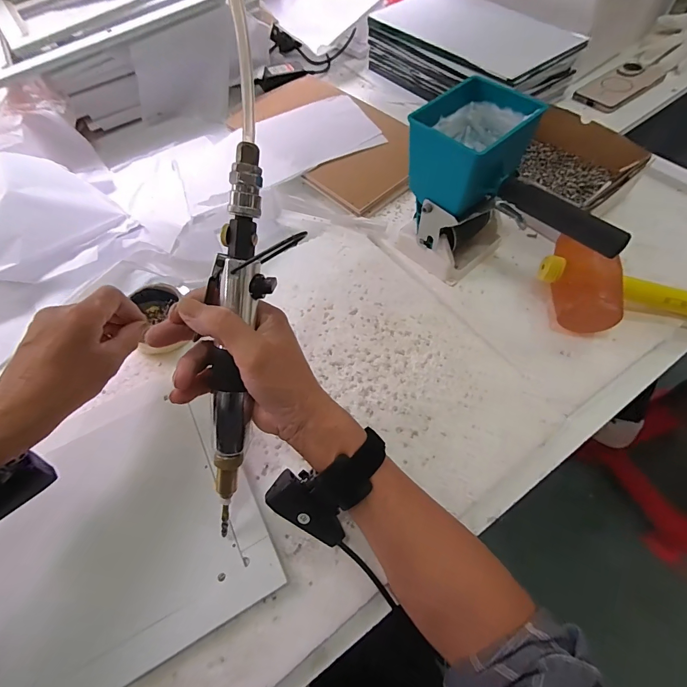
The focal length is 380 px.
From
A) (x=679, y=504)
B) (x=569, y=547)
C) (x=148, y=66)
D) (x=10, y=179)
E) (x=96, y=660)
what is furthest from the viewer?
(x=569, y=547)

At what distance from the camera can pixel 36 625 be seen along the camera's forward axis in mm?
329

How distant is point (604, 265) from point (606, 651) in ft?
4.050

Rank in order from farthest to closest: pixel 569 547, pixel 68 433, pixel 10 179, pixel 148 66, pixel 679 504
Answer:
pixel 569 547 → pixel 679 504 → pixel 148 66 → pixel 10 179 → pixel 68 433

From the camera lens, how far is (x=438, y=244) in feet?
1.497

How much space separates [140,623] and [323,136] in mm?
680

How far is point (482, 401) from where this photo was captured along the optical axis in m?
0.407

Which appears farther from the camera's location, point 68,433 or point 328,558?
point 68,433

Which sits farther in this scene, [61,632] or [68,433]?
[68,433]

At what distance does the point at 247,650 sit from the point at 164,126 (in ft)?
3.015

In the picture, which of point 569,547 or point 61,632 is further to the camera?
point 569,547

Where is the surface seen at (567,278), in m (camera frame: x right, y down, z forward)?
(0.244, -0.071, 0.414)

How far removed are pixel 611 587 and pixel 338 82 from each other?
151.5 centimetres

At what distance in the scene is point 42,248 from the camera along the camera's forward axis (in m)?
0.557

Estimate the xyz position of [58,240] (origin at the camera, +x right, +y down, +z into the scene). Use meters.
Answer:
(-0.426, -0.155, 0.565)

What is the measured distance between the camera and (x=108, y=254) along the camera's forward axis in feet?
1.829

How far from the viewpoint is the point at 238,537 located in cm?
34.4

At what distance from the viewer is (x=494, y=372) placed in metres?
0.424

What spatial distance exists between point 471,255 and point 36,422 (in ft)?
1.606

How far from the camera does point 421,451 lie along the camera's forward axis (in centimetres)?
38.8

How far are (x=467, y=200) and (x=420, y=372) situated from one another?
0.189 metres

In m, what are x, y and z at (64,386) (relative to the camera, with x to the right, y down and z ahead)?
(-0.230, 0.035, 0.312)

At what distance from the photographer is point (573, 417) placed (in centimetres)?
40.6
